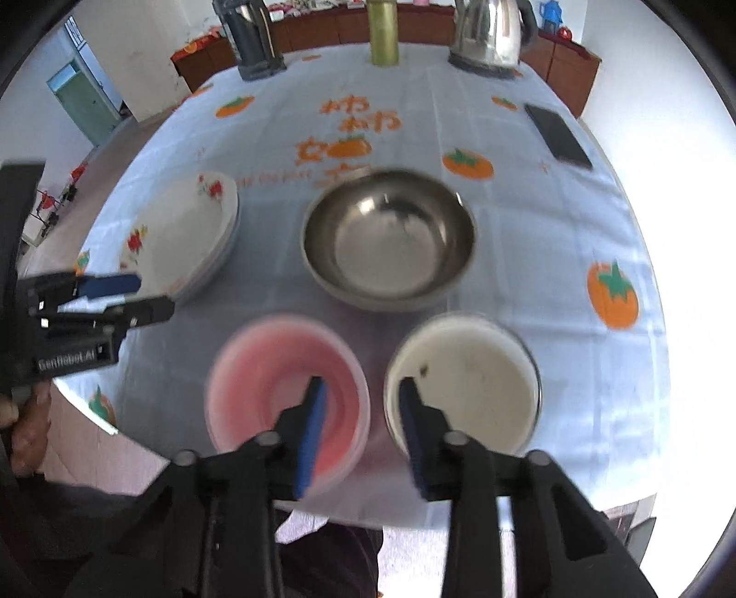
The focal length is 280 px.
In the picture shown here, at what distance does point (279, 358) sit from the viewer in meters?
0.207

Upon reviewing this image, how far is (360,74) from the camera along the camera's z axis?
41.3 cm

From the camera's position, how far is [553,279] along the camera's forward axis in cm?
22.7

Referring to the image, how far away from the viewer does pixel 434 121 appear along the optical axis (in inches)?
12.80

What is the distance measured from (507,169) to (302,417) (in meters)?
0.351

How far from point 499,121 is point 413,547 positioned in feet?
4.119

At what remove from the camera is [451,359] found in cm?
21.4

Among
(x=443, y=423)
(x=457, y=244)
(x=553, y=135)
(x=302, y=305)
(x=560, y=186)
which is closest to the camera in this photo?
(x=443, y=423)

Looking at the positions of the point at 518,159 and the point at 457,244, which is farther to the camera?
the point at 518,159

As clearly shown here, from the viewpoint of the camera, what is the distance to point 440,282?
0.189 m

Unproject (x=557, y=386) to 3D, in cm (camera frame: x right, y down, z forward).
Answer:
(17.0, 6.2, 19.4)

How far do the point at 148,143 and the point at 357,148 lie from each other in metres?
0.592

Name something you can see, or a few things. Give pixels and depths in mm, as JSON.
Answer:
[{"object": "steel bowl", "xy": [389, 239], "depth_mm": 243}, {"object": "white bowl", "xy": [479, 373], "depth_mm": 208}, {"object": "pink bowl", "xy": [258, 382], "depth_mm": 209}, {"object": "table", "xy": [529, 230], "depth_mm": 247}]

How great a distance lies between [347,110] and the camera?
13.95 inches

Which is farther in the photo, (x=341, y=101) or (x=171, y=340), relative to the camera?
(x=341, y=101)

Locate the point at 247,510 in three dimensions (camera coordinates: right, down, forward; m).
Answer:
(-0.026, 0.045, 0.049)

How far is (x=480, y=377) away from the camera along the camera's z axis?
0.207 metres

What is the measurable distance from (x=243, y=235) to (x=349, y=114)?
252mm
